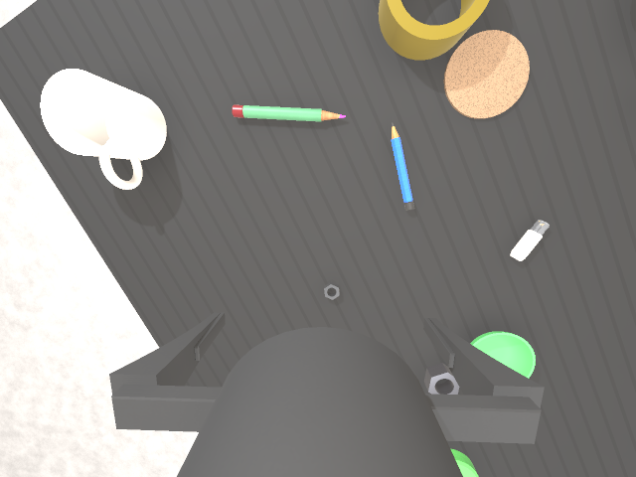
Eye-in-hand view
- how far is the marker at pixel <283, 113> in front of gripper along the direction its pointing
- Depth-wise, along the approach, the marker at pixel <283, 113> lies in front of the fingers by 21.8 centimeters.
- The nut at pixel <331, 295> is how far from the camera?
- By my estimate, the nut at pixel <331, 295> is 37.6 centimeters from the camera.
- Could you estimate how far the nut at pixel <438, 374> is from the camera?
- The nut at pixel <438, 374> lies at roughly 37.5 centimeters from the camera.
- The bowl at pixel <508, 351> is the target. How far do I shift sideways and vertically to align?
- To face the bowl head-on, the hand should translate 24.5 centimeters to the right and 15.4 centimeters down.
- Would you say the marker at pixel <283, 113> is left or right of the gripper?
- To reach the marker at pixel <283, 113>, the hand has to go left.
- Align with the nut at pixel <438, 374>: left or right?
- To reach the nut at pixel <438, 374>, the hand has to go right.
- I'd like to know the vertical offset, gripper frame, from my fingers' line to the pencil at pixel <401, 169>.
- The up/down move of the end effector in its own frame that lines it up with the pencil at pixel <401, 169> is 8.2 centimeters up.
